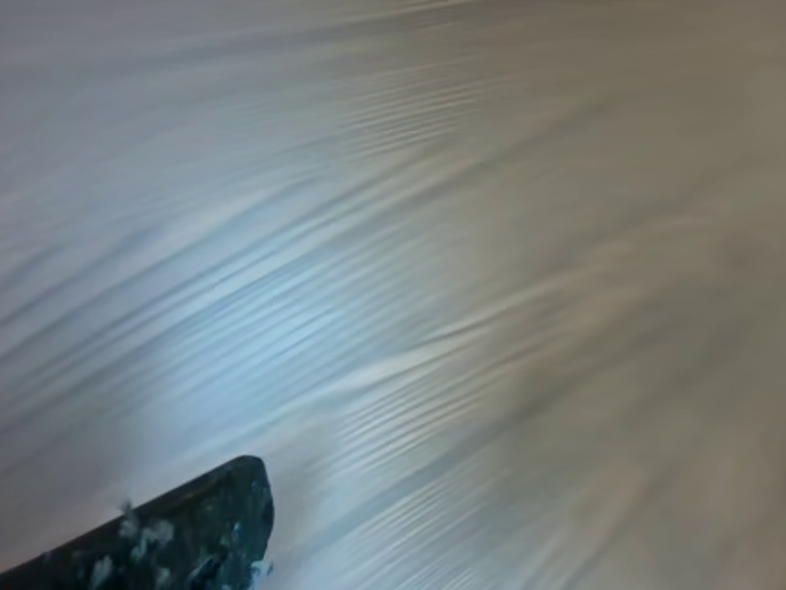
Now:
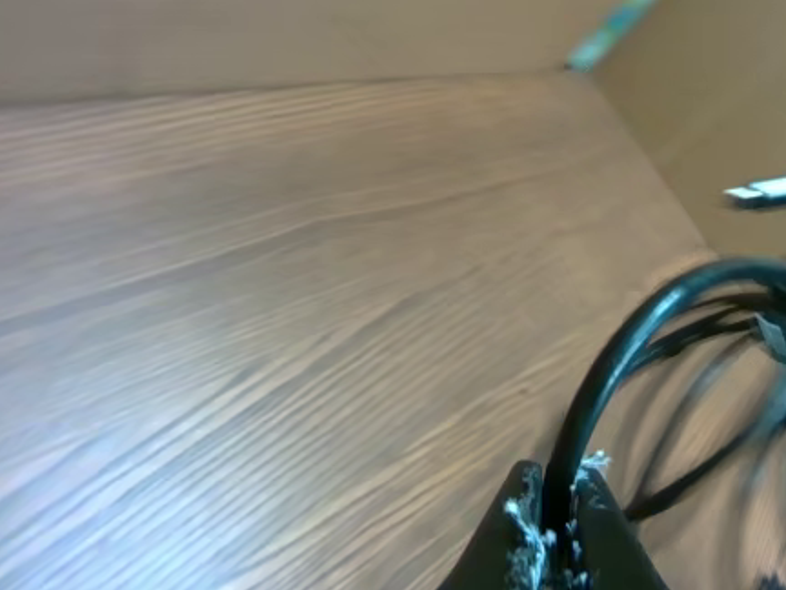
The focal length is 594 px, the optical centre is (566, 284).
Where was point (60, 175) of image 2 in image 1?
out of view
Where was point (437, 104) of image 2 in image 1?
out of view
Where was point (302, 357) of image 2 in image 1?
[480, 145]
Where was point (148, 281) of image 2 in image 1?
[333, 29]
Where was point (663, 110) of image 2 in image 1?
out of view
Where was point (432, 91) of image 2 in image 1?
out of view
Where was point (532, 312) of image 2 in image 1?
[716, 143]
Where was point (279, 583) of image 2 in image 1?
[443, 370]
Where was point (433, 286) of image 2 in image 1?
[618, 93]
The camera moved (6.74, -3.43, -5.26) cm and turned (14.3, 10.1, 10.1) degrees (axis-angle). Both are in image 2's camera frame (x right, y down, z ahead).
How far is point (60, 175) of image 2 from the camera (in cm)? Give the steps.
In image 1: out of view, so can't triangulate
Depth ≈ 43.1 cm
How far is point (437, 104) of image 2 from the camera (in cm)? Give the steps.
In image 1: out of view, so can't triangulate
Depth ≈ 74.7 cm
